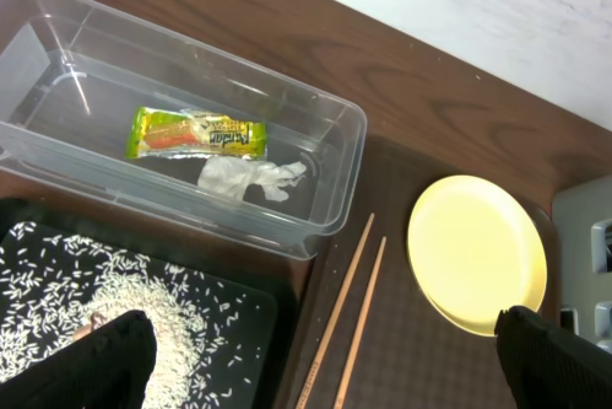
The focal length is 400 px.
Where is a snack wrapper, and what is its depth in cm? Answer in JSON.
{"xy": [193, 133], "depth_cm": 41.0}
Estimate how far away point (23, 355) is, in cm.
31.6
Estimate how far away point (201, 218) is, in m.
0.390
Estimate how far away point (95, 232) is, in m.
0.363
